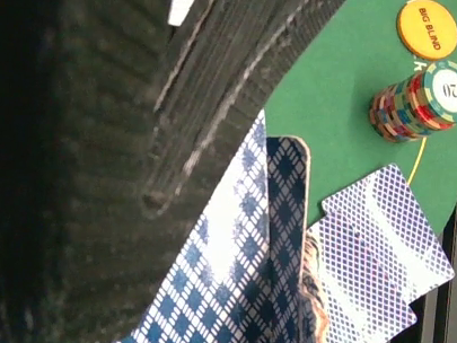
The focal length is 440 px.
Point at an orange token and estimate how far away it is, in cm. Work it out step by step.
Location: (428, 28)
Edges: (403, 5), (451, 52)
Span in the image = √((451 - 403)² + (52 - 5)²) = 67 px
Physical span ≈ 5.0 cm
Distance = focal length · physical span / span in the image = 440 · 5.0 / 67 = 32.8 cm
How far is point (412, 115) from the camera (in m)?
0.271
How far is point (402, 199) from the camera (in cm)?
28.6
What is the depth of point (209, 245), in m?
0.060
